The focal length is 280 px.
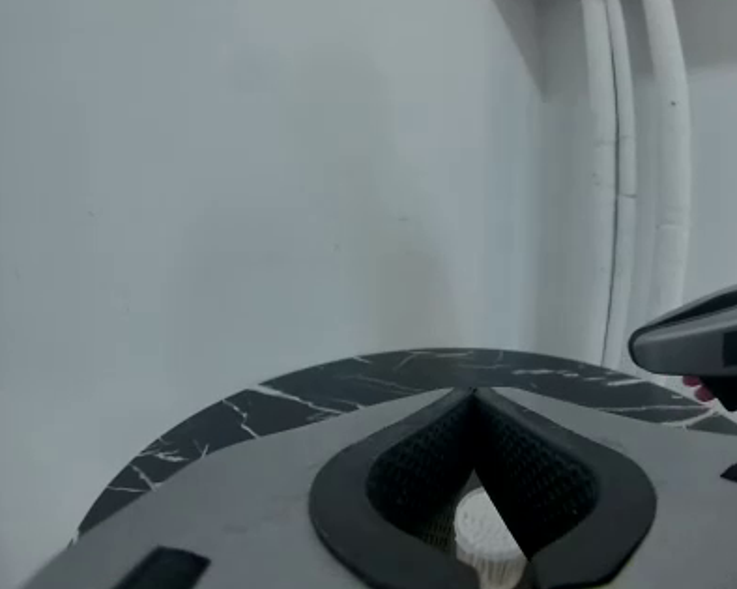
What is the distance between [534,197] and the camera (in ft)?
2.725

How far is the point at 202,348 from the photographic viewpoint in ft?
1.538

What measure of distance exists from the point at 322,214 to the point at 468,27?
691 millimetres

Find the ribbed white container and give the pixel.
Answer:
(485, 531)

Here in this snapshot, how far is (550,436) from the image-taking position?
65mm

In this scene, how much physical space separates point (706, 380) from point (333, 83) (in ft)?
2.122

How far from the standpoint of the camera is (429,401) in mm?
100

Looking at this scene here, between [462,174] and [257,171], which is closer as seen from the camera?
[257,171]

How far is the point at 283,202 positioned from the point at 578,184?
909 millimetres

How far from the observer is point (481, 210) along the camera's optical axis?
0.711 m

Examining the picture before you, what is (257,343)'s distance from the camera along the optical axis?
20.06 inches

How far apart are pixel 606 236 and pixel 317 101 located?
0.743 metres

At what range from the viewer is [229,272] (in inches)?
18.39

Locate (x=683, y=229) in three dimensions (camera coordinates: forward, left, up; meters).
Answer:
(0.372, -0.704, 0.130)

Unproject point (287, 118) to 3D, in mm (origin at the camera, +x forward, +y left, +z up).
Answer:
(449, 157, 295)

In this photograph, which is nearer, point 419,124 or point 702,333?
point 702,333

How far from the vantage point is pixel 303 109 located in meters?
0.456

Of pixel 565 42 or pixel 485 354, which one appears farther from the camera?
pixel 565 42
